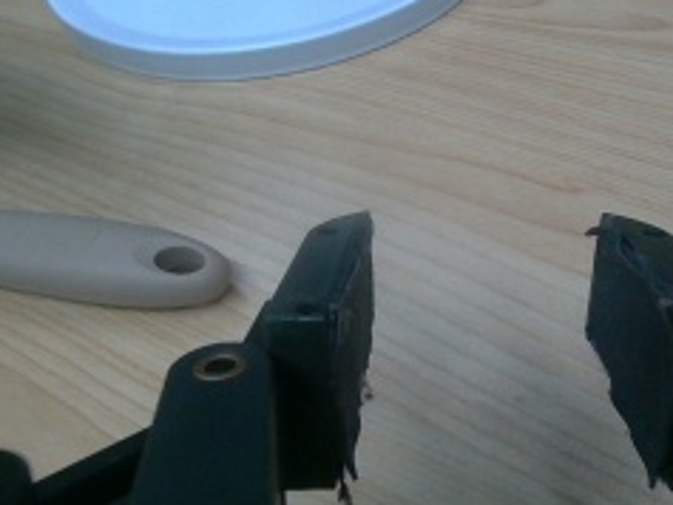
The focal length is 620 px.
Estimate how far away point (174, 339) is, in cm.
16.2
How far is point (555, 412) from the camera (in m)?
0.14
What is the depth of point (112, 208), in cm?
19.4
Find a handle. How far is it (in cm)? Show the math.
Location: (58, 256)
Edge pixels: (21, 289), (31, 214)
Apparent size = sqrt((31 - 21)^2 + (289 - 214)^2) = 76 px
True size: about 2.1 cm
Depth = focal length * true size / apparent size = 620 * 2.1 / 76 = 17.1 cm
